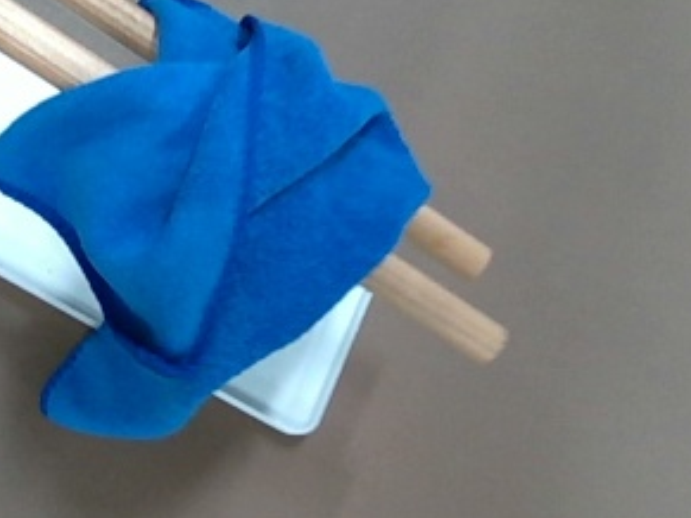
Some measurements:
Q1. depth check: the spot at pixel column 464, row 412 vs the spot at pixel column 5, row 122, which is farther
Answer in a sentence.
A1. The spot at pixel column 464, row 412 is more distant.

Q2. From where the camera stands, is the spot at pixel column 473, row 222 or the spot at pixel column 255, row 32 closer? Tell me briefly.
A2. Looks like the spot at pixel column 255, row 32.

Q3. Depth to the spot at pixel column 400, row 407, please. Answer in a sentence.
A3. The spot at pixel column 400, row 407 sits about 440 millimetres away.

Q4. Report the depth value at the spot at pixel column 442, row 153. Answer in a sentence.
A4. The spot at pixel column 442, row 153 sits about 488 millimetres away.

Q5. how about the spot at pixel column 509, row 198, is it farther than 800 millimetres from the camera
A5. no

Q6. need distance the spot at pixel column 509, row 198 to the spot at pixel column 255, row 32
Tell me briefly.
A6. approx 236 millimetres

